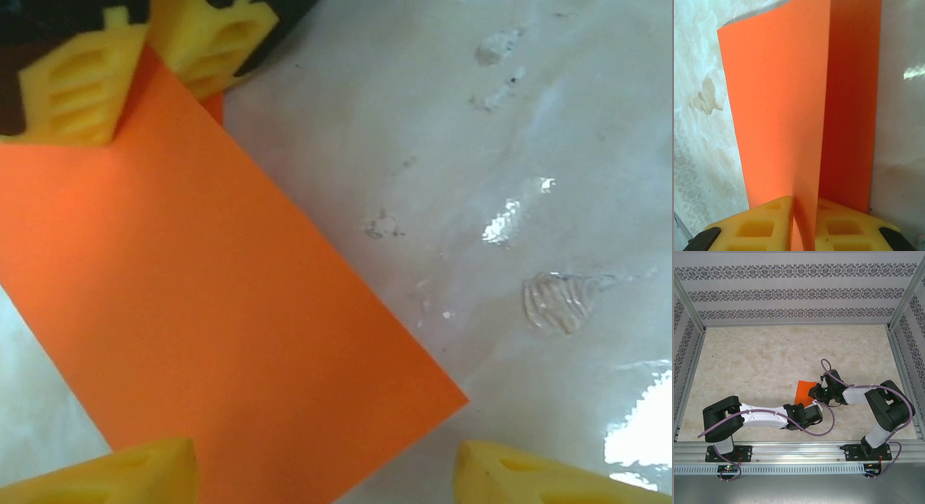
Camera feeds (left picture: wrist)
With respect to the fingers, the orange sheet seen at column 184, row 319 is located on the left.
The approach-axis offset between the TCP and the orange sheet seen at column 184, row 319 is 1.1 in.
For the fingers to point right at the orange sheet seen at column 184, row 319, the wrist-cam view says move up.
